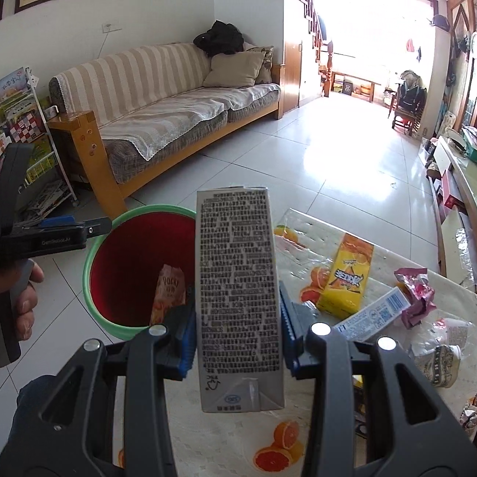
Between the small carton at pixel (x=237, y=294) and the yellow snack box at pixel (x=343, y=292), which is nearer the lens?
the small carton

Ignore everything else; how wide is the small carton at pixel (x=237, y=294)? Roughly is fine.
35 mm

